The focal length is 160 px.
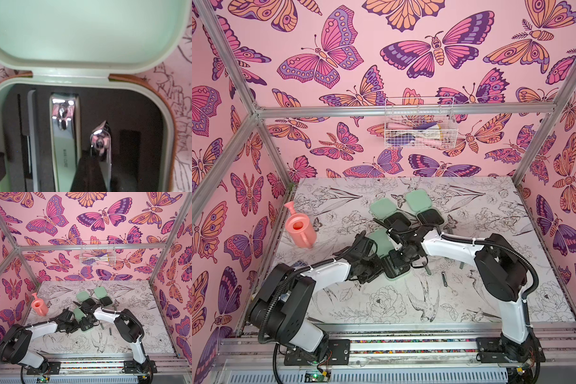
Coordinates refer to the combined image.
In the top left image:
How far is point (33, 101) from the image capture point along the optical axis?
0.095 meters

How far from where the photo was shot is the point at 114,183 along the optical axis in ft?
0.345

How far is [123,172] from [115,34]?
76 millimetres

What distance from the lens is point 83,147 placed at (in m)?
0.100

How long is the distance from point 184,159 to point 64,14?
10.8cm

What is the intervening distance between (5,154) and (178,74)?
120 mm

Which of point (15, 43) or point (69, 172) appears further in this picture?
point (69, 172)

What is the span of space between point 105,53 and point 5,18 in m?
0.057

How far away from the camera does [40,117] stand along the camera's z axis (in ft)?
0.322

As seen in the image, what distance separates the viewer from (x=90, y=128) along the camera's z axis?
9.6cm

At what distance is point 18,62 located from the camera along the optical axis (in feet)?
0.281

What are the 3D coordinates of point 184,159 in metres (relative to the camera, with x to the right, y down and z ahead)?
(0.055, 0.036, 0.107)

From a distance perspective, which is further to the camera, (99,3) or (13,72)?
(13,72)

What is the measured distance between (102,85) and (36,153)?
0.061 metres

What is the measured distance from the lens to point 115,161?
10.1 cm

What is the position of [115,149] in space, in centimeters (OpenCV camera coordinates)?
(1.1, 2.9, 9.9)

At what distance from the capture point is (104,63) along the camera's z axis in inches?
3.23

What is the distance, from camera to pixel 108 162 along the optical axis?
10.1cm

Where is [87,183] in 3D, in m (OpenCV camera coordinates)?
(-0.004, 0.038, 0.079)

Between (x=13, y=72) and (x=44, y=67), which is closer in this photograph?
(x=44, y=67)

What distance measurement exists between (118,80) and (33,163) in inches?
2.98
